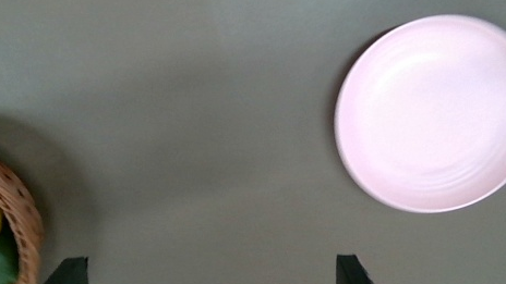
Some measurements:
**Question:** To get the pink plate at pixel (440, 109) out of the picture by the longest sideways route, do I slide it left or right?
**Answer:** left

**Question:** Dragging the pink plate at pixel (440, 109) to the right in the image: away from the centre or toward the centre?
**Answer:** away from the centre

